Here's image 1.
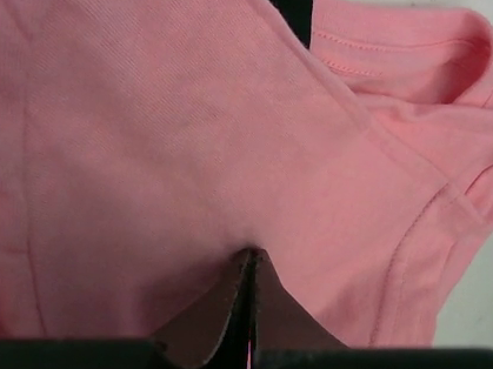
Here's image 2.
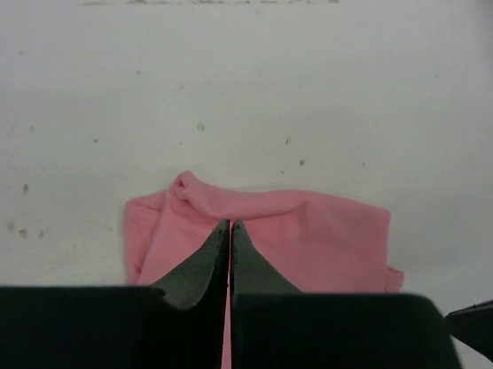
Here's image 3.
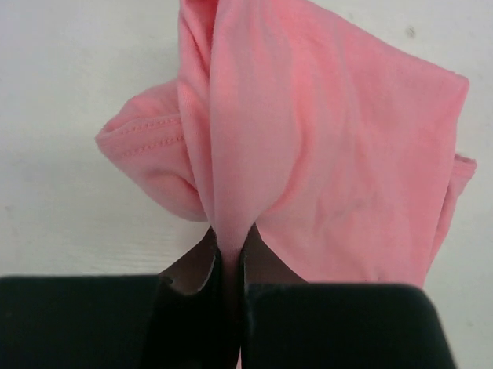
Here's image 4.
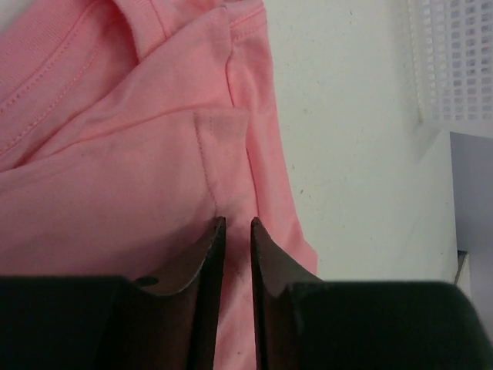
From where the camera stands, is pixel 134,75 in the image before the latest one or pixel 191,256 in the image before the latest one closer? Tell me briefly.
Pixel 191,256 in the image before the latest one, by the look of it.
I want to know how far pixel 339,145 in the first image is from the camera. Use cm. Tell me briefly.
I'd say 16.0 cm.
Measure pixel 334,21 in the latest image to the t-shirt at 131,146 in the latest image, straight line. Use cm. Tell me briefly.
Straight line: 20.1 cm.
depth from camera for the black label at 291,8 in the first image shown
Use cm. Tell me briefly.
The black label at 291,8 in the first image shown sits about 13.3 cm away.
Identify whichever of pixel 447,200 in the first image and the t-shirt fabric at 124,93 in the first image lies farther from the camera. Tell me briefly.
It would be pixel 447,200 in the first image.
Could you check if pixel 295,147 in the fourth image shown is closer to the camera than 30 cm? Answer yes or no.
Yes
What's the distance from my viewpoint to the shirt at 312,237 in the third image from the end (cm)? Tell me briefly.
32.7 cm from the camera.
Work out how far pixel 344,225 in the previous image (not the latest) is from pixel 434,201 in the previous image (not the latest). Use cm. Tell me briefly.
Just about 7.3 cm.
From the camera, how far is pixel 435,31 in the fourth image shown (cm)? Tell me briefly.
Pixel 435,31 in the fourth image shown sits about 34.1 cm away.
